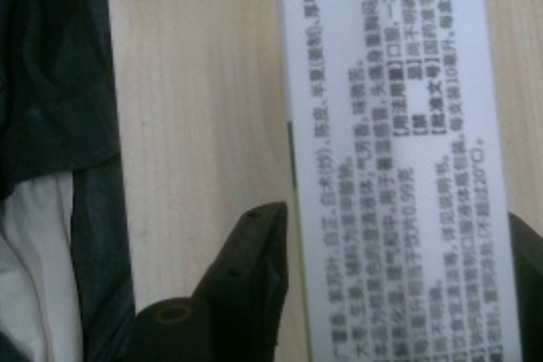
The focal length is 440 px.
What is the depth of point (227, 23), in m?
0.150
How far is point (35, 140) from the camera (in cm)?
22.4
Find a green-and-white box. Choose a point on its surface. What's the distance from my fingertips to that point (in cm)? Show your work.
Where the fingertips would meet: at (368, 231), depth ≈ 11.2 cm
Green-and-white box: at (396, 207), depth ≈ 4.8 cm
Ahead = object depth − fingertip depth = 4.8 − 11.2 = -6.4 cm
Right of the fingertips ≈ -0.2 cm
Down from the fingertips ≈ -0.6 cm
Straight-line distance = √(ahead² + right² + down²) = √((-6.4)² + (-0.2)² + (-0.6)²) = 6.4 cm
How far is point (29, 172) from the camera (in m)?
0.223
